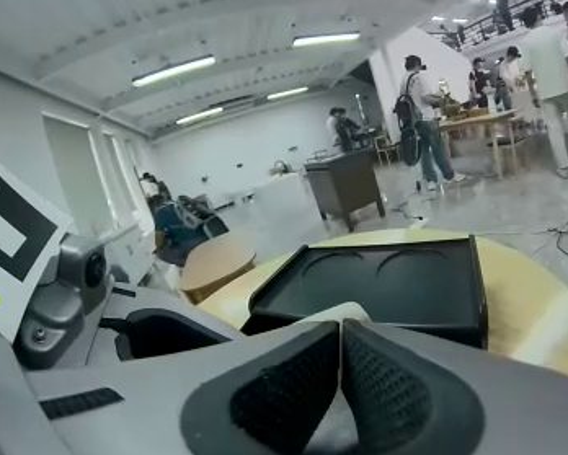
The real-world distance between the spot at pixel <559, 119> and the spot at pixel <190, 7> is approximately 14.2 feet.
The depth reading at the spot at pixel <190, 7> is 7.4 feet.
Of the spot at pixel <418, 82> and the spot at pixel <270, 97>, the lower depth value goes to the spot at pixel <418, 82>.
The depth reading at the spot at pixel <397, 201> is 9.4 feet.
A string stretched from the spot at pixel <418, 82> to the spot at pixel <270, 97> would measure 11.8 feet.
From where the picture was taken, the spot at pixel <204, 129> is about 17.4 feet away.
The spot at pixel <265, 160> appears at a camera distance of 17.6 feet.
